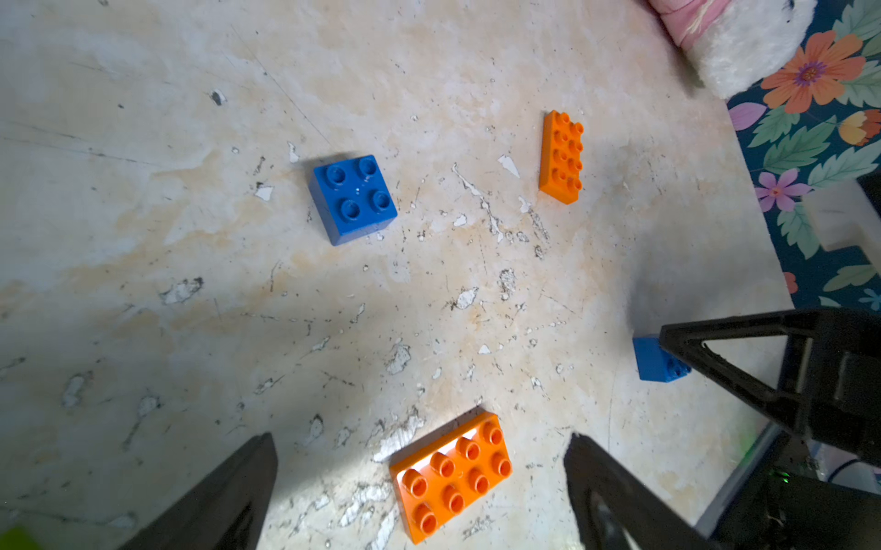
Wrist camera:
* **nearest to tool tip (the blue brick at (347, 186) vs the orange brick at (445, 476)):** The orange brick.
